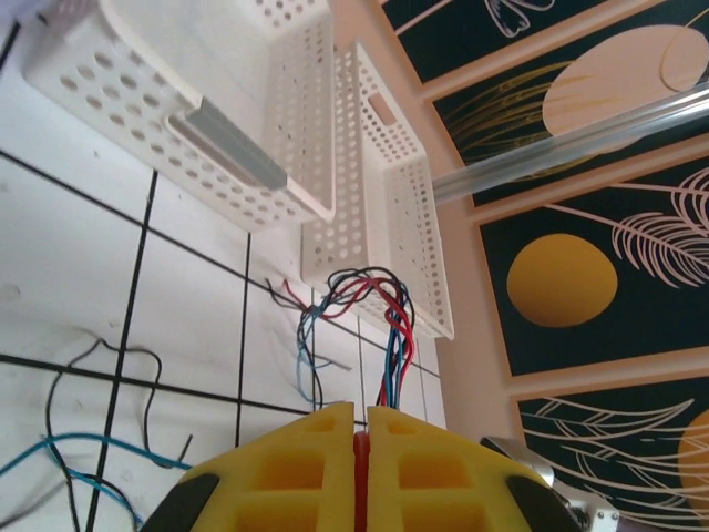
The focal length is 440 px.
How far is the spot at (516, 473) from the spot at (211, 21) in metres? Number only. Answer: 0.464
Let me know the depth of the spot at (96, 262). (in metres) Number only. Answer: 0.252
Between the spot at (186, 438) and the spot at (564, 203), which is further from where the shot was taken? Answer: spot at (564, 203)
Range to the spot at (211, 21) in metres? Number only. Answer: 0.412
